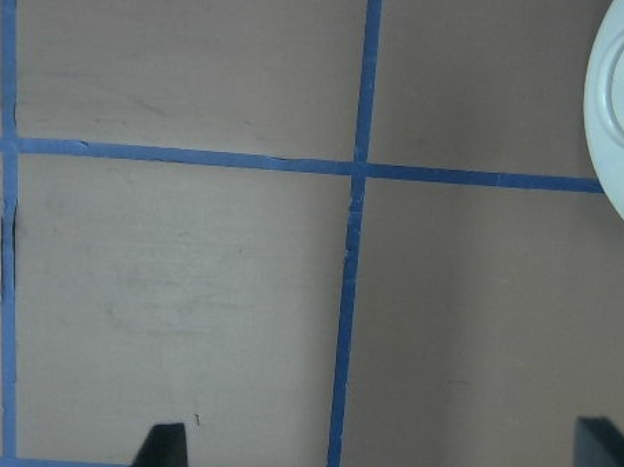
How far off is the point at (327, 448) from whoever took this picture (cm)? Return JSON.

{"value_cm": 48.0}

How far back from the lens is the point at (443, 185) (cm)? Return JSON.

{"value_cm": 43.8}

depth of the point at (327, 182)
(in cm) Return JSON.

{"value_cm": 43.8}

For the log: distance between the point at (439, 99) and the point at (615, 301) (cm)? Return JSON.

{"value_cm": 19.6}

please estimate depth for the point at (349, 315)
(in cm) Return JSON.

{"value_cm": 45.8}

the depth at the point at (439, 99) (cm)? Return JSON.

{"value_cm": 42.6}

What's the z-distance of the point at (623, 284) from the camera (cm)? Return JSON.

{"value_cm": 45.3}

